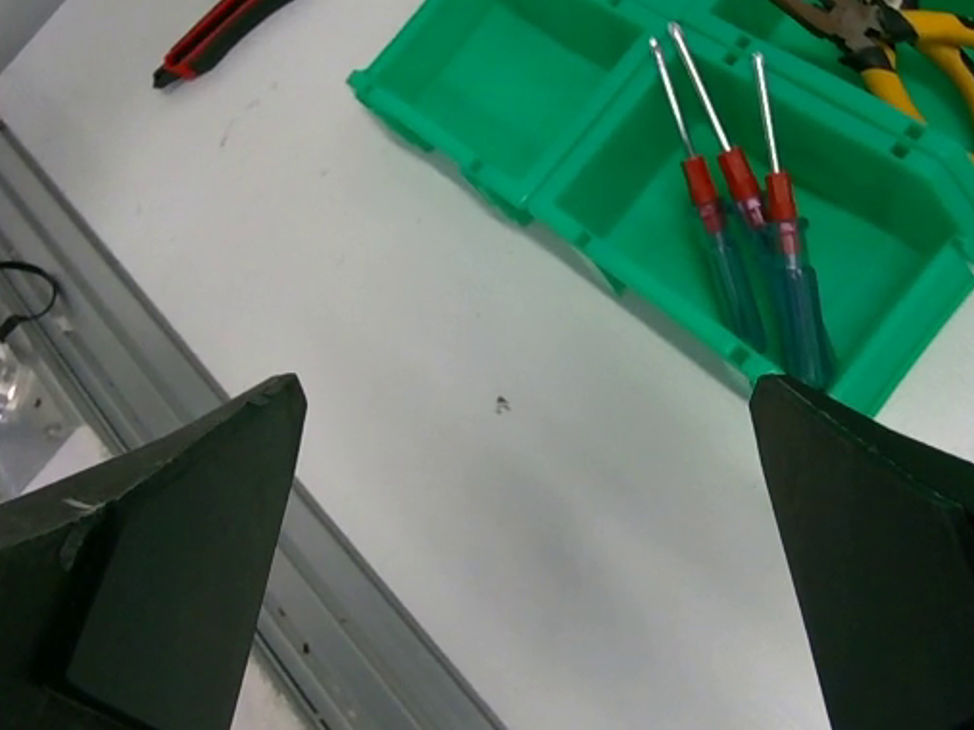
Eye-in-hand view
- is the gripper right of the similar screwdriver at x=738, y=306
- No
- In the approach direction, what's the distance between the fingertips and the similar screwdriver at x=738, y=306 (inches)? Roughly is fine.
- 6 inches
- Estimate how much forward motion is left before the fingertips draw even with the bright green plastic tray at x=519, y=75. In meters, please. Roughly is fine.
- 0.33 meters
